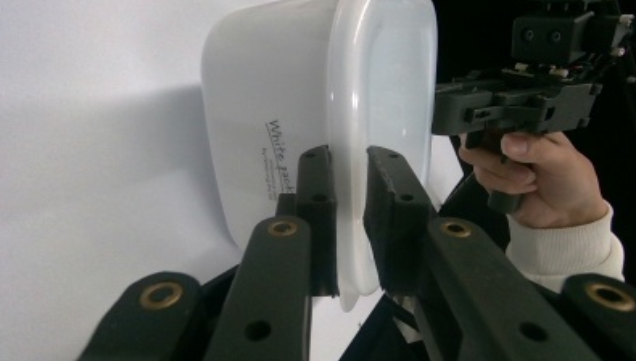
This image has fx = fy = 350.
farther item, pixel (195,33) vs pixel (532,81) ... pixel (532,81)
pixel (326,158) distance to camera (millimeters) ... 106
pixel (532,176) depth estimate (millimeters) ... 253
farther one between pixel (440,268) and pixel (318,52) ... pixel (318,52)
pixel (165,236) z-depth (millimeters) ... 134
